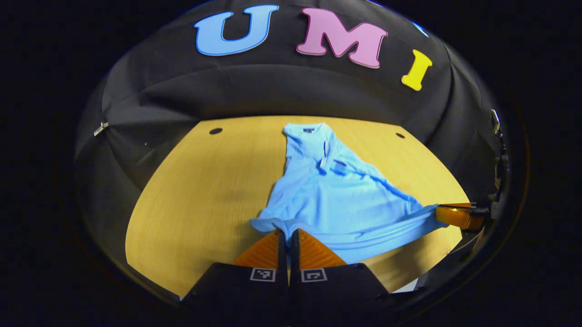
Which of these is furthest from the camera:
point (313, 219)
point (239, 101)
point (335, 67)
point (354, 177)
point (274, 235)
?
point (239, 101)

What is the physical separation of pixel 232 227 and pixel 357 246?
0.696 feet

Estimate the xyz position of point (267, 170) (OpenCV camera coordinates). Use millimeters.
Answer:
(-54, 12, 348)

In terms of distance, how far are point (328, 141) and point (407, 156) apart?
336 mm

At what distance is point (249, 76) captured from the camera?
42.4 cm

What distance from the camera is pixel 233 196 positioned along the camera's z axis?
0.281 m

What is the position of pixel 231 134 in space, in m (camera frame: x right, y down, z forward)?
(-0.215, -0.131, 0.492)

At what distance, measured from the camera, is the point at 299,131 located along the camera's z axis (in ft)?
1.601

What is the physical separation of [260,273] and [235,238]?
0.180 m

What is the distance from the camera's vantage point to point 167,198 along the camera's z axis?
0.253m

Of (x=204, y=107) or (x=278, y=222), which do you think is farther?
(x=204, y=107)

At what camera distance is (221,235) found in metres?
0.208

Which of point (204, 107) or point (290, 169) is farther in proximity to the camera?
point (204, 107)

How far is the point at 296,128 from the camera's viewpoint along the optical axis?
1.678 feet

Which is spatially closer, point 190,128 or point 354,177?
point 354,177

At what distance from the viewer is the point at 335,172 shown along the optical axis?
334mm

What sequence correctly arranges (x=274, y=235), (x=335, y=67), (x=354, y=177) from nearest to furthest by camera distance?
(x=274, y=235), (x=354, y=177), (x=335, y=67)

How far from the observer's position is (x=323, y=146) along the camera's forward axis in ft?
1.385

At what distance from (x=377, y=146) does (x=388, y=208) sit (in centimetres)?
30.5

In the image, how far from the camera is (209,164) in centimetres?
36.0

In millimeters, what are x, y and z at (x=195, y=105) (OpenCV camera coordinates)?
(-405, -296, 479)

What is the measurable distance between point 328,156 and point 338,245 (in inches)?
9.98

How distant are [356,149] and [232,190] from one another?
1.285ft
